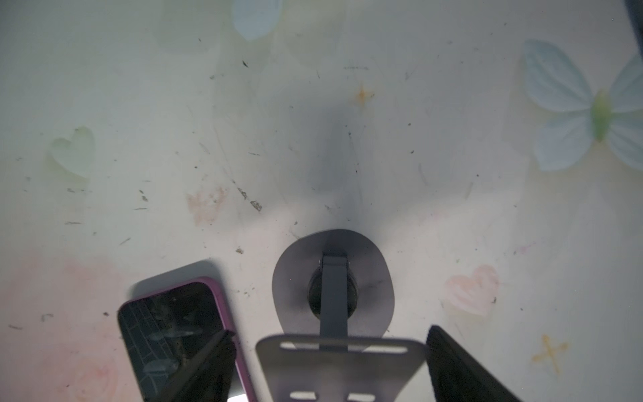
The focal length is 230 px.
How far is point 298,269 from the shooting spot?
0.159 meters

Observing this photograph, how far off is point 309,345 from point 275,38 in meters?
0.176

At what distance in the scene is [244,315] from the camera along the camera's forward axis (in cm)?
16.1

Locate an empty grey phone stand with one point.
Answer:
(334, 278)

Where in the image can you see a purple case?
[174, 330]

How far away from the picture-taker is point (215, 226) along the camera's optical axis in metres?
0.160

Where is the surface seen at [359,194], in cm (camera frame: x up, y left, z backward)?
(1.0, -2.3, -15.8)

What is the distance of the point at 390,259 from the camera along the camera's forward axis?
15.8cm

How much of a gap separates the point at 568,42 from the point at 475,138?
8.6 cm

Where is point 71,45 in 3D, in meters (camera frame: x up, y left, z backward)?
(0.109, 0.180, -0.160)

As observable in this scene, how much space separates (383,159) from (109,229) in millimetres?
201

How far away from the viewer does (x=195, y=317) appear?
5.95 inches

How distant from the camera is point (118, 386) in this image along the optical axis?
164 mm

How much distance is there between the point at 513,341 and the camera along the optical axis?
0.516ft

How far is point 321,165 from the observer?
15.8cm

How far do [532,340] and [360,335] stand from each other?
0.120 m
